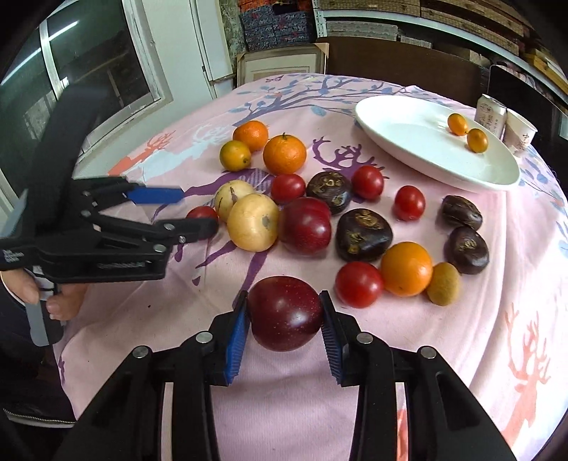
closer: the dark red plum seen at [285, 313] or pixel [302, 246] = dark red plum seen at [285, 313]
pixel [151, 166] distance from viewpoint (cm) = 30
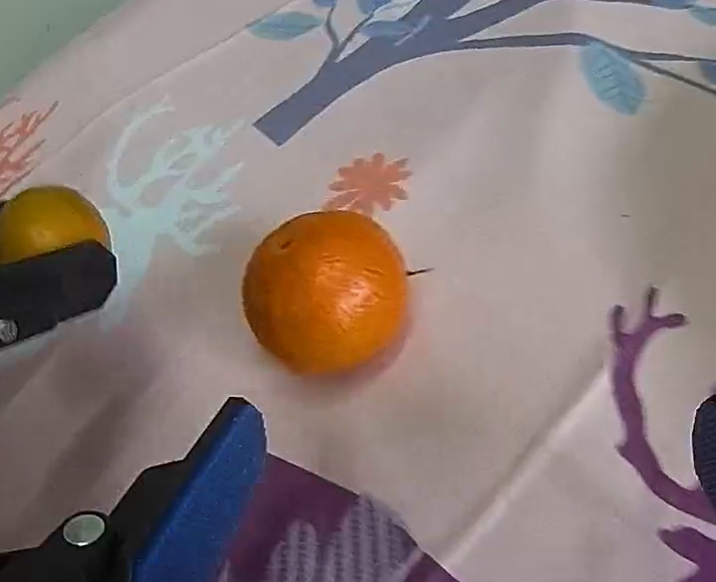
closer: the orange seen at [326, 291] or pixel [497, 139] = orange seen at [326, 291]
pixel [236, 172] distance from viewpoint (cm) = 24
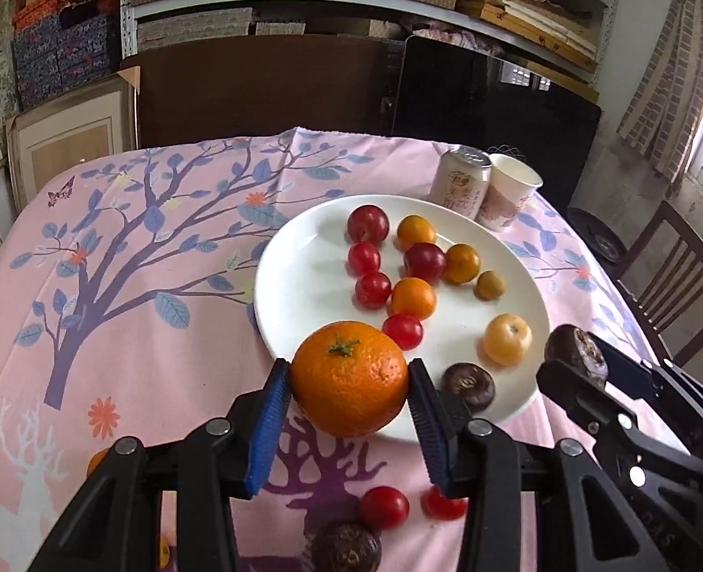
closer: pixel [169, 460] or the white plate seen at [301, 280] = pixel [169, 460]
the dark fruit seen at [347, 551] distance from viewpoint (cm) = 13
